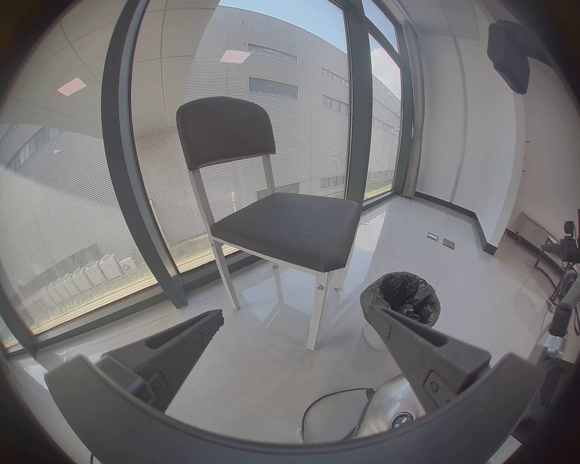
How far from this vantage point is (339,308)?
0.642 metres

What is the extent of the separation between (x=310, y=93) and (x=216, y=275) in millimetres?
1250

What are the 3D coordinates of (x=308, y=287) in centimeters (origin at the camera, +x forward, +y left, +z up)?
(75.7, -9.3, -27.1)

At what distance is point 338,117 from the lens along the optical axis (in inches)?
39.91

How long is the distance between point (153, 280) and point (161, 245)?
0.807 ft

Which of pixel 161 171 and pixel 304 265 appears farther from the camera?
pixel 161 171

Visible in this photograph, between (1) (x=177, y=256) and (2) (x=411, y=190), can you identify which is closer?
(1) (x=177, y=256)

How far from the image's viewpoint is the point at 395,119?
1598 millimetres

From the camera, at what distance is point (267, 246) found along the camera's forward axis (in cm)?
33.2

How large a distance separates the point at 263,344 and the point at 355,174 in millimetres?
1363

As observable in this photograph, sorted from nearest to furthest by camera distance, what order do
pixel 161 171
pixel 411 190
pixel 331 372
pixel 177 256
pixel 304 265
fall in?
1. pixel 304 265
2. pixel 331 372
3. pixel 161 171
4. pixel 177 256
5. pixel 411 190

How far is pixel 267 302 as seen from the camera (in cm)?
68.3

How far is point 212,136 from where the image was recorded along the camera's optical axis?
350 millimetres

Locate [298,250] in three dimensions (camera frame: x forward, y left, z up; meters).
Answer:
(0.303, -0.017, -0.034)

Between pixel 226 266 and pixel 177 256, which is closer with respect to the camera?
pixel 226 266

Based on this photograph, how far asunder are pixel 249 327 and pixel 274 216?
0.471m

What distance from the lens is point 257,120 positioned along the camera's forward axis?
1.582 ft

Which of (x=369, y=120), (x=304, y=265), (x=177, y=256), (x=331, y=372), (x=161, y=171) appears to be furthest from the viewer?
(x=369, y=120)

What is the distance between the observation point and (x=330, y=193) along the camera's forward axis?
4.182ft

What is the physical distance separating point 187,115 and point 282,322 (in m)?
0.761

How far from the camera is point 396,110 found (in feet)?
5.137

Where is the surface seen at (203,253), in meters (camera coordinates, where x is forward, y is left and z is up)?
(0.775, 0.468, -0.109)

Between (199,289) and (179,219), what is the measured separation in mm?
375
